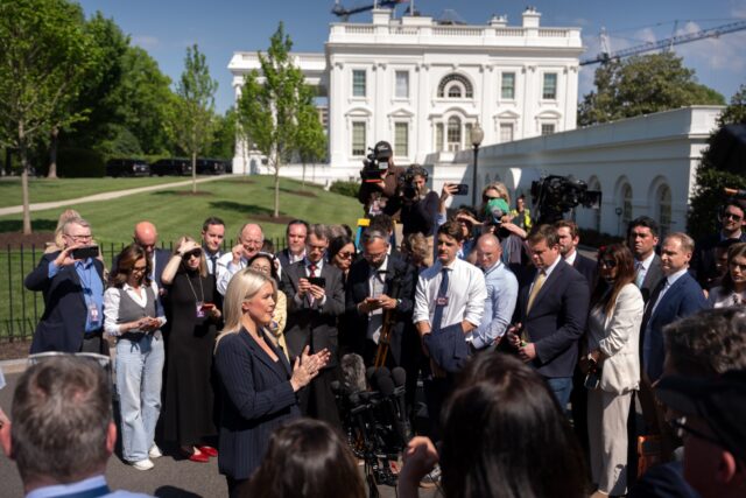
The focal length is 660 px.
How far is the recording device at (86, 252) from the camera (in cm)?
450.0
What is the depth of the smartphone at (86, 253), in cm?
450.0
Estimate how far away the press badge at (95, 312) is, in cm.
483.6
